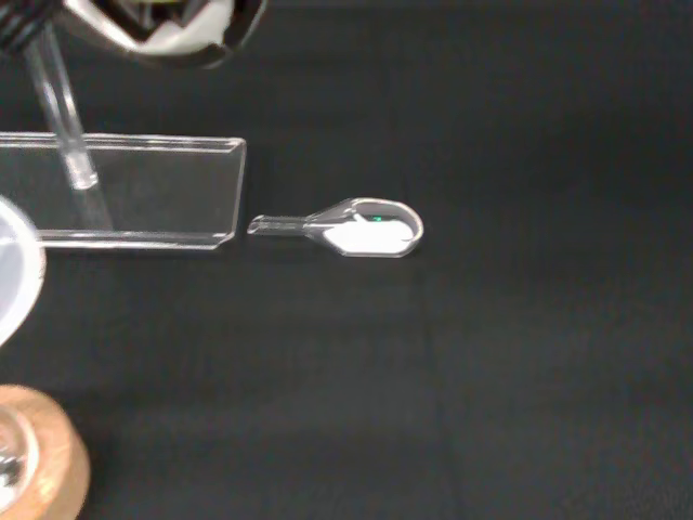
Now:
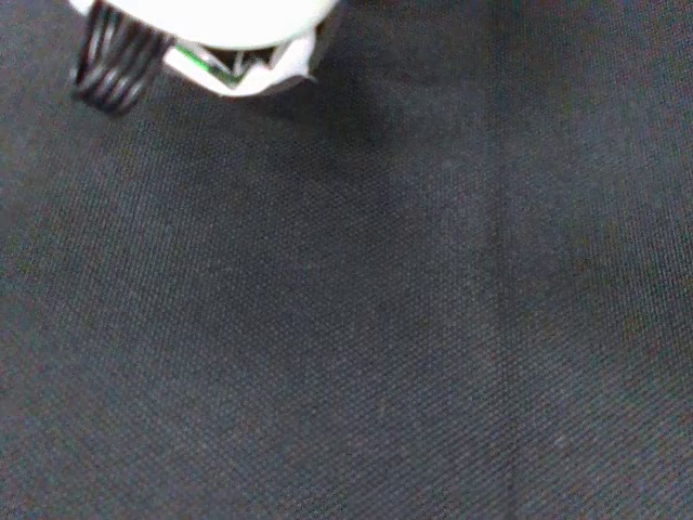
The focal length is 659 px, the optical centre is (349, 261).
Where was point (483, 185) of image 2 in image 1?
[424, 327]
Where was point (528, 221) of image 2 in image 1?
[438, 336]
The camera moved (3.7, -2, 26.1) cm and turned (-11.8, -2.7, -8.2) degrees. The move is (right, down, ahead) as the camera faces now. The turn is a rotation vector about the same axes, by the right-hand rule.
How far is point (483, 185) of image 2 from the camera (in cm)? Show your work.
In image 1: (424, 327)
Lens distortion: small
With the camera's turn undone = (424, 327) rotated by (11.8, 2.7, 8.2) degrees = (455, 204)
Disparity in x = 455 - 483 = -28 px
Pixels from centre = 455 - 349 = 106 px
Depth = (focal length * move right - pixels from centre * move ahead) / disparity = (659 * 3.7 - 106 * 26.1) / (-28) = (2438.3 - 2766.6) / (-28) = -328.3 / (-28) = 11.7 cm
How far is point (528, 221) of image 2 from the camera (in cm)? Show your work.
In image 1: (438, 336)
Lens distortion: small
With the camera's turn undone = (438, 336) rotated by (11.8, 2.7, 8.2) degrees = (467, 215)
Disparity in x = 467 - 528 = -61 px
Pixels from centre = 467 - 349 = 118 px
Depth = (focal length * move right - pixels from centre * move ahead) / disparity = (659 * 3.7 - 118 * 26.1) / (-61) = (2438.3 - 3079.8) / (-61) = -641.5 / (-61) = 10.5 cm
